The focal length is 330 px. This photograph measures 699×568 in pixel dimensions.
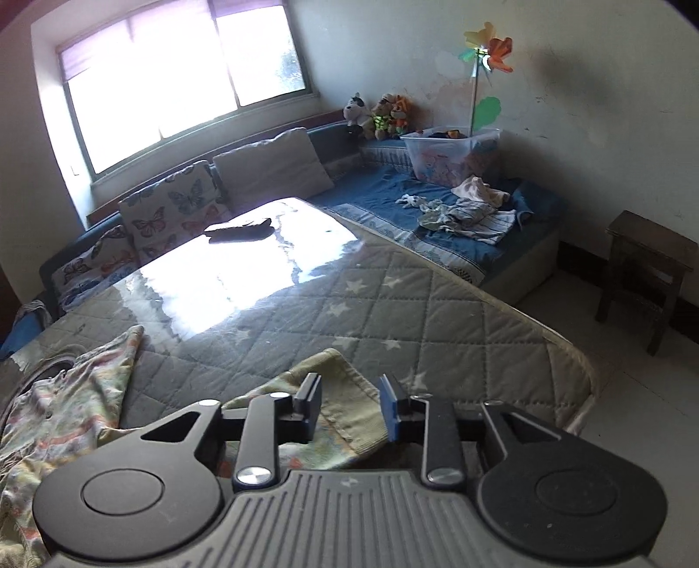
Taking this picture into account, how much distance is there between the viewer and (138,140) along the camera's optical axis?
2.009 meters

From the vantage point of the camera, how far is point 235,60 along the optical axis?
2080 millimetres

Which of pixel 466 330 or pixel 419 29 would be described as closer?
pixel 466 330

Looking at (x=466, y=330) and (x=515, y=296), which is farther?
(x=515, y=296)

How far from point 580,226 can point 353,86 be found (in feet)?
5.946

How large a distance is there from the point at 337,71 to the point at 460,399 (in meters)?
2.608

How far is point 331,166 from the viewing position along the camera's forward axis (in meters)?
1.938

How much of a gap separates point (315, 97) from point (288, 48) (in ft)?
1.936

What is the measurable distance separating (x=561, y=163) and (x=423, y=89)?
0.883 meters

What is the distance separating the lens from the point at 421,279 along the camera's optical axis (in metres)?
0.322

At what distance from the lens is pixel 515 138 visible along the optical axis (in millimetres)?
1171

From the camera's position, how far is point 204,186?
1633 mm

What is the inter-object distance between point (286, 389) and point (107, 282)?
5.674 feet

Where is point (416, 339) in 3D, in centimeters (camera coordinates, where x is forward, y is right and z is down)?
(25.7, 5.4, 2.9)

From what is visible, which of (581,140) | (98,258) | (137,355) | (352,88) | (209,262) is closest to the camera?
(137,355)

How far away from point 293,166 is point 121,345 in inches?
66.22

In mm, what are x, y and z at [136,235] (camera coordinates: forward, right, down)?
(1535, -1216, -385)

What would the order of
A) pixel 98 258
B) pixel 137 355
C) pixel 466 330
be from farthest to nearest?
1. pixel 98 258
2. pixel 137 355
3. pixel 466 330

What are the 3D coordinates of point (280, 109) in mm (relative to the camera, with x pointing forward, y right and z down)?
(2366, -585, -1652)

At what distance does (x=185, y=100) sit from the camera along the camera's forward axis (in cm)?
205.4

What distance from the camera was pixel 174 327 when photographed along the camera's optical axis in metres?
0.359

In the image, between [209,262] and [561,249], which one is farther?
[561,249]

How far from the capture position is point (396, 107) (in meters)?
1.662
